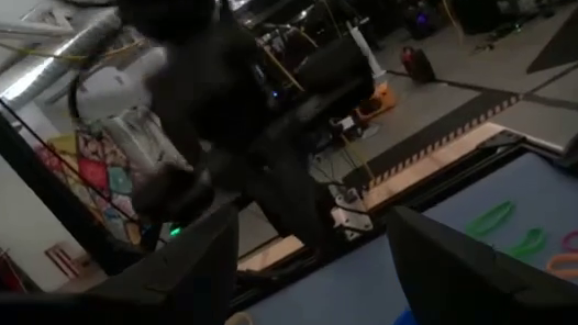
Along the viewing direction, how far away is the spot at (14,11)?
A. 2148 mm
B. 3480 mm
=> B. 3480 mm
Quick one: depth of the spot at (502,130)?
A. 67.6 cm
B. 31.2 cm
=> A. 67.6 cm
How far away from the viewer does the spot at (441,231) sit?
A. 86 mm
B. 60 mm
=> A. 86 mm
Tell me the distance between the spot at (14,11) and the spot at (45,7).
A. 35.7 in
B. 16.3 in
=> B. 16.3 in
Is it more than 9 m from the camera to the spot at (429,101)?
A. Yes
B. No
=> B. No
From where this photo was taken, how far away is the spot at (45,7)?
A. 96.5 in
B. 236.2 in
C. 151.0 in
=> C. 151.0 in
